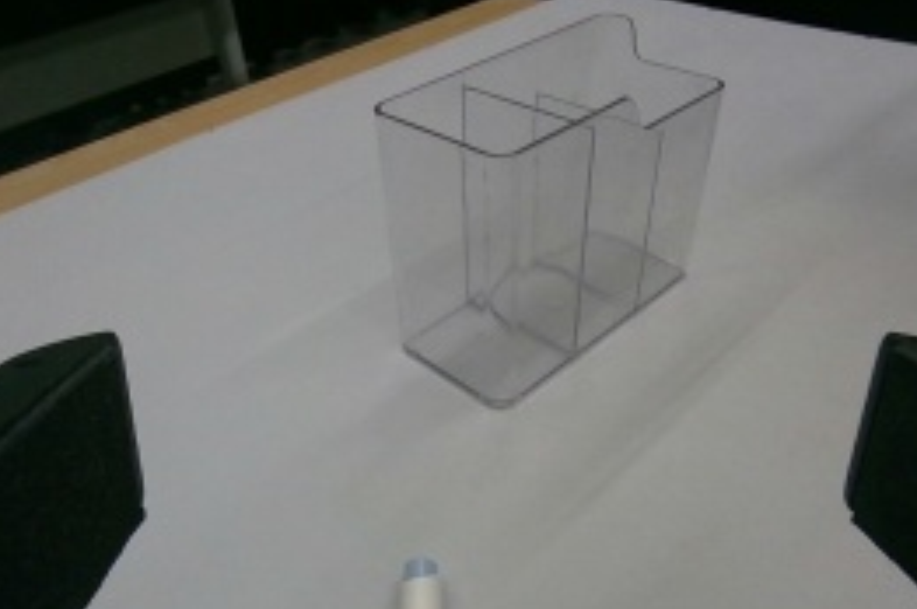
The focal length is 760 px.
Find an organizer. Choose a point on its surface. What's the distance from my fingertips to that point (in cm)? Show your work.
Where the fingertips would meet: at (506, 438), depth: about 11.2 cm
Organizer: at (547, 145), depth: about 22.7 cm
Ahead = object depth - fingertip depth = 22.7 - 11.2 = 11.5 cm
Right of the fingertips: about 2.3 cm
Down from the fingertips: about -8.1 cm
Straight-line distance = sqrt(ahead^2 + right^2 + down^2) = sqrt(11.5^2 + 2.3^2 + (-8.1)^2) = 14.3 cm
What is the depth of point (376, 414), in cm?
28.9
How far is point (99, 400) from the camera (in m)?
0.083
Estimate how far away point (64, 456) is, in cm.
7.6
